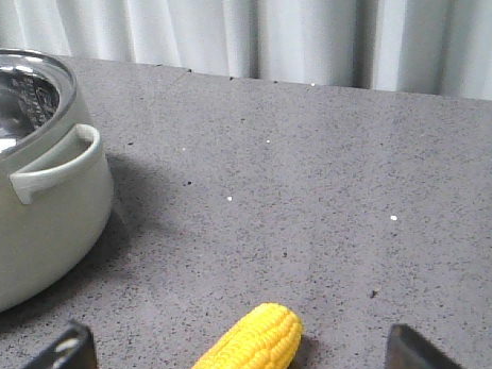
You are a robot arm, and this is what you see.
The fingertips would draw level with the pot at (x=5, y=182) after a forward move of 23.2 cm.
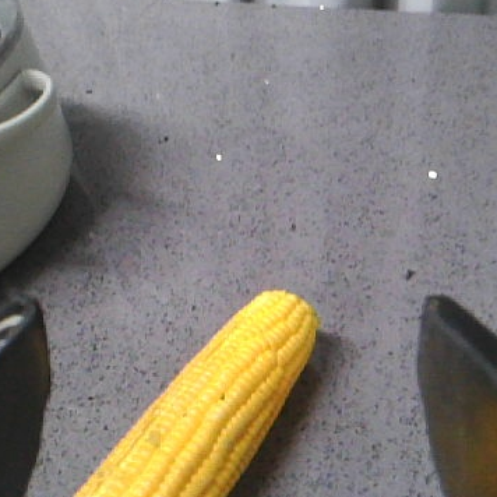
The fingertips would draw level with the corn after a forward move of 12.1 cm.
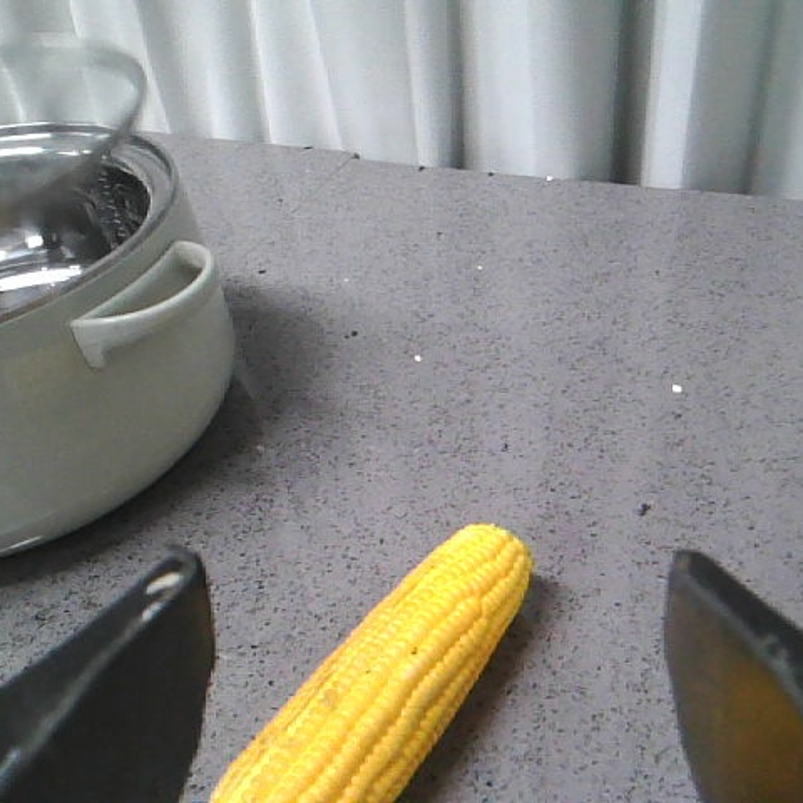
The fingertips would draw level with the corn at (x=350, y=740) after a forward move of 11.1 cm.
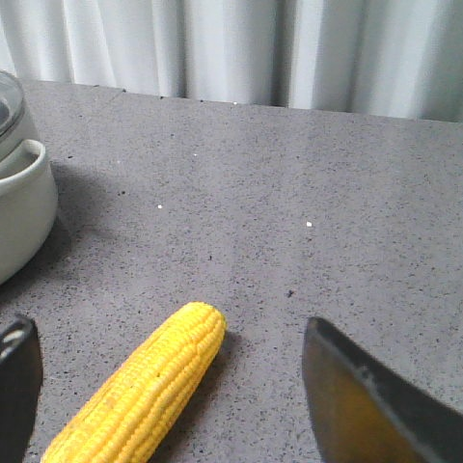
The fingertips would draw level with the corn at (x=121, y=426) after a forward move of 11.2 cm.
